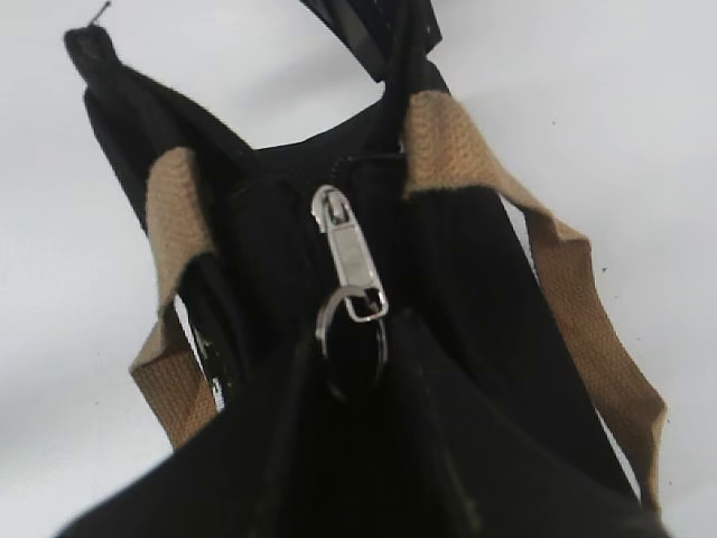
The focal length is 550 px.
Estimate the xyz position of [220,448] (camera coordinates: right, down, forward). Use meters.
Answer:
(-0.019, 0.026, 0.073)

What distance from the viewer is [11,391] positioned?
0.307 m

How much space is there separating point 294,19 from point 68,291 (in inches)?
8.09

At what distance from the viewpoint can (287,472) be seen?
0.073m

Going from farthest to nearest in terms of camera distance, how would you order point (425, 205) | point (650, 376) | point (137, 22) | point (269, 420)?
1. point (137, 22)
2. point (650, 376)
3. point (425, 205)
4. point (269, 420)

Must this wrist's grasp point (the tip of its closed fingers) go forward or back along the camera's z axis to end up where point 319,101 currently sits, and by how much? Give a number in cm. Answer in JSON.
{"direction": "forward", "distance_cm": 20.4}

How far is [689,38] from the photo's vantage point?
322 millimetres

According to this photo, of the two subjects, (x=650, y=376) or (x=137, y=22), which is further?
(x=137, y=22)

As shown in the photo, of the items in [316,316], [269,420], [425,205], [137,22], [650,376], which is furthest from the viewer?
[137,22]

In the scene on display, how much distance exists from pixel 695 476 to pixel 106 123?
1.045 feet

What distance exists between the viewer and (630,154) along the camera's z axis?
314mm

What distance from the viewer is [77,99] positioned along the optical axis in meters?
0.329

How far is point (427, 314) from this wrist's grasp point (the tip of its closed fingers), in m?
0.021

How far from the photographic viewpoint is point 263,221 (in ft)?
0.379

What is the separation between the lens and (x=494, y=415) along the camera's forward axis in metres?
0.082

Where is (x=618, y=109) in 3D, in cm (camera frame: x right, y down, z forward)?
(14.8, -8.0, 31.8)

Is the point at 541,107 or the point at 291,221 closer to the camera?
the point at 291,221

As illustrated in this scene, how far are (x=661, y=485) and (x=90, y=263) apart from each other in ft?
1.089

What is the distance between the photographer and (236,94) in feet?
1.073

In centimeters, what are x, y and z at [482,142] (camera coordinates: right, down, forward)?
(3.1, -2.7, 14.0)

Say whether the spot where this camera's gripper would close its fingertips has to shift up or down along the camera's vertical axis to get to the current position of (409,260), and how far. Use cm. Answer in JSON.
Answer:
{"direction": "up", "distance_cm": 2.3}

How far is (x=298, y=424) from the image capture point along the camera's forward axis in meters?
0.085

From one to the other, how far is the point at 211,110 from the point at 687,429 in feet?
1.043

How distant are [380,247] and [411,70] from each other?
4.5cm

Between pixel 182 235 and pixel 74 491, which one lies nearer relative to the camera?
pixel 182 235

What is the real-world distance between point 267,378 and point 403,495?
0.036 metres

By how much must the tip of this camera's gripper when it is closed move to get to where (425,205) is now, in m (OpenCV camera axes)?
(0.017, -0.036, 0.011)
